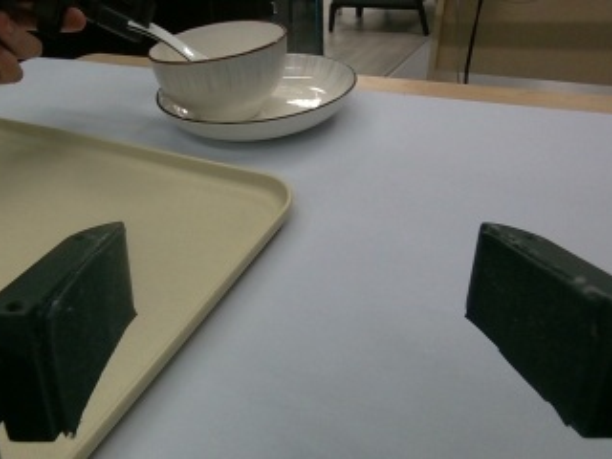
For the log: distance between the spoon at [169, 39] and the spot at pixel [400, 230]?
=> 26.2 centimetres
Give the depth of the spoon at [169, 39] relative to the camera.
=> 35.3 centimetres
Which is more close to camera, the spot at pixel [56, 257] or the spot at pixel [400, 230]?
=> the spot at pixel [56, 257]
